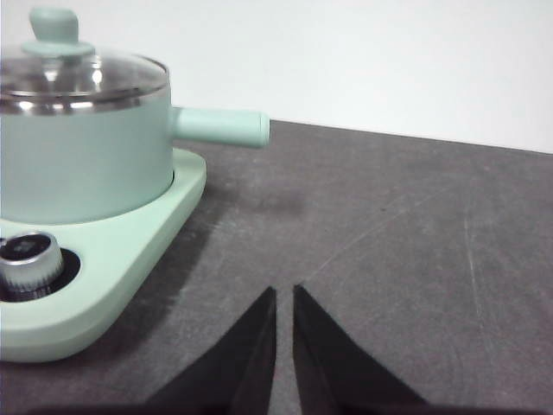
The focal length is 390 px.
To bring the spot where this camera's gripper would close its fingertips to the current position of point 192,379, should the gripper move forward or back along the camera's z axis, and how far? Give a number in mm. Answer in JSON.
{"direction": "back", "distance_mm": 50}

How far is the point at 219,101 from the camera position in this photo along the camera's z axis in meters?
0.727

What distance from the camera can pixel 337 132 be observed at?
27.02 inches

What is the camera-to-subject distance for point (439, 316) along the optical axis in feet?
1.025

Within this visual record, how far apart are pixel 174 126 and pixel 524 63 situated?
23.17 inches

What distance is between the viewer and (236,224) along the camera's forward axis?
40.2 cm

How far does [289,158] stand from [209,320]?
0.326 m

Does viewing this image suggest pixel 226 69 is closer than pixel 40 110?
No

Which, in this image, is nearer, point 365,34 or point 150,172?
point 150,172

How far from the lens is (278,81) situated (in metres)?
0.698

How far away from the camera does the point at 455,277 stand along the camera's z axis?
35.8cm

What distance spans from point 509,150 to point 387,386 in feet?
2.390

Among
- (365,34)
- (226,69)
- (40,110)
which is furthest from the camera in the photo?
(226,69)

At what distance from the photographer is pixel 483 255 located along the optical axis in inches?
15.50

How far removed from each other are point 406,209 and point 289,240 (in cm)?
16.2

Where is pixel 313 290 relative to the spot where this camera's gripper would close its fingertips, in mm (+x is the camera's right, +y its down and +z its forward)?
(24, 41, 204)

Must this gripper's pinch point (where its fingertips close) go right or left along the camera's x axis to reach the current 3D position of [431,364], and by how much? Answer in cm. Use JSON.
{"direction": "right", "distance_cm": 10.2}

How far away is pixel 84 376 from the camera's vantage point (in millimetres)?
241

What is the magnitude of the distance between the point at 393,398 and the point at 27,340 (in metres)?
0.208

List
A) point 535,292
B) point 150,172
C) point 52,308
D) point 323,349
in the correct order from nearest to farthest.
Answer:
point 323,349, point 52,308, point 150,172, point 535,292

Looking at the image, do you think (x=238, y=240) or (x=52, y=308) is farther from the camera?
(x=238, y=240)

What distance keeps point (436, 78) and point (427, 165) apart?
0.170m

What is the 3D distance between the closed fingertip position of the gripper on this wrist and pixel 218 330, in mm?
175

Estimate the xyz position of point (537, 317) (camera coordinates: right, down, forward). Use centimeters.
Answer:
(20.9, 9.2, 32.1)

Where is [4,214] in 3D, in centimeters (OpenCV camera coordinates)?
(-19.8, 0.6, 27.8)

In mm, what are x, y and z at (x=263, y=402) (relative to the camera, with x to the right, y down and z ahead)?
(-5, 49, 97)

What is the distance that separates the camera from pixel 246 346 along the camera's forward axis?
0.280ft
